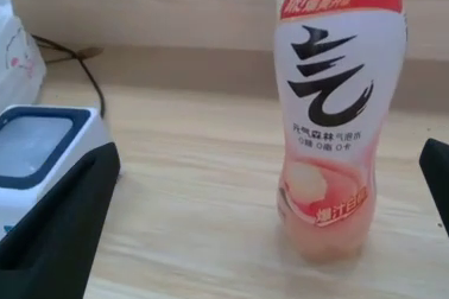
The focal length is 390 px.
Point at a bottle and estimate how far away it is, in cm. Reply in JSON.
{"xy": [342, 26], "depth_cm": 16.4}
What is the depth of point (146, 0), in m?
0.573
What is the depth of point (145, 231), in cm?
30.6
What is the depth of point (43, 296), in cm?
7.4
